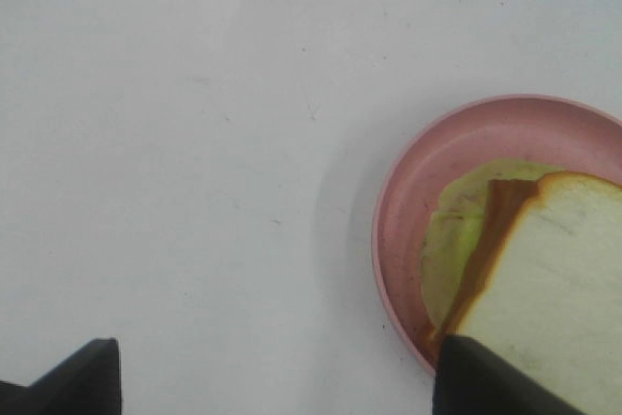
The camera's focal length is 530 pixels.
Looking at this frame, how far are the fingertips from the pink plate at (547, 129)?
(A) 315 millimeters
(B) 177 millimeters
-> A
